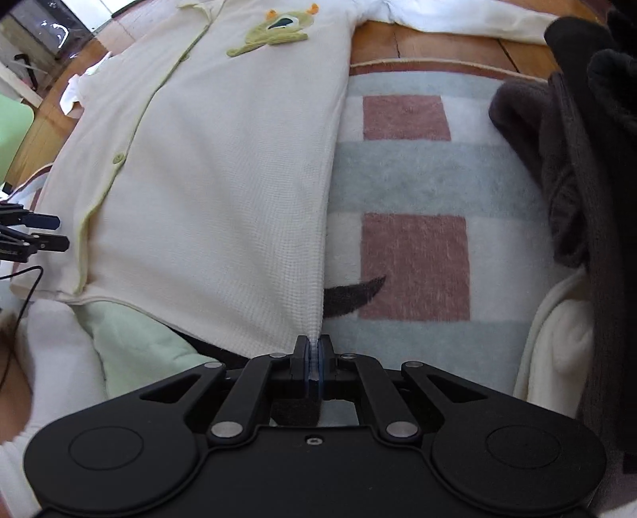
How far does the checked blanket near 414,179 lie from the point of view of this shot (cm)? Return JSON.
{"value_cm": 17.7}
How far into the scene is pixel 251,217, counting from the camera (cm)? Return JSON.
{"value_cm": 17.7}
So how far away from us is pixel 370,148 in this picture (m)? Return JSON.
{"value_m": 0.190}
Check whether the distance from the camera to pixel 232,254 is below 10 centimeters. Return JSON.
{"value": false}
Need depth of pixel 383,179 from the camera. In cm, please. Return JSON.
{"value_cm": 18.3}
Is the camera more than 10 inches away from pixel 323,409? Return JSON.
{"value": false}
